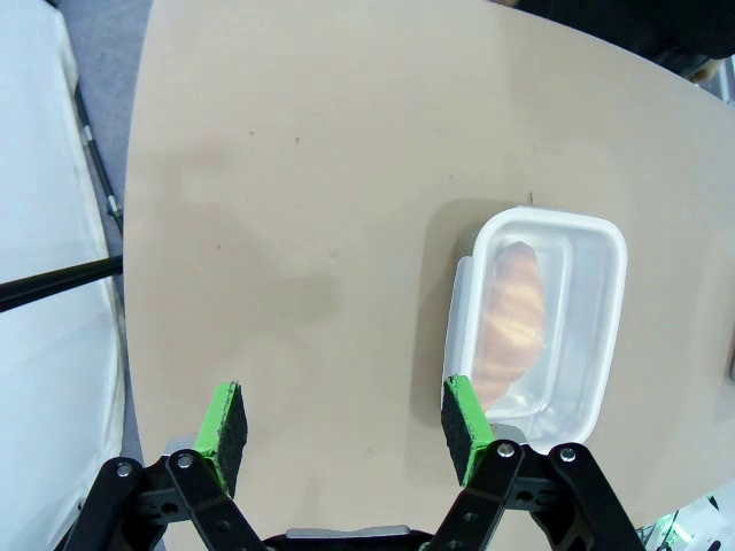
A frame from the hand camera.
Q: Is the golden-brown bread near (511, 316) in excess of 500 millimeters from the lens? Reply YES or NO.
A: NO
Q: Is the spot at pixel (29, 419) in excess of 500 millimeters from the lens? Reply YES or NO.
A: YES
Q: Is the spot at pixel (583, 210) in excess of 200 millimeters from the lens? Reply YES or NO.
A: YES
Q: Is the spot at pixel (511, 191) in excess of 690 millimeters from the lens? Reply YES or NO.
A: NO
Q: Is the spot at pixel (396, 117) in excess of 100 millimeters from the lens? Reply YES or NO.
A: YES
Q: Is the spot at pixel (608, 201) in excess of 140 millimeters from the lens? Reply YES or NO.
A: YES
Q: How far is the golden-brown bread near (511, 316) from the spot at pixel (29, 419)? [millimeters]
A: 1134 millimeters
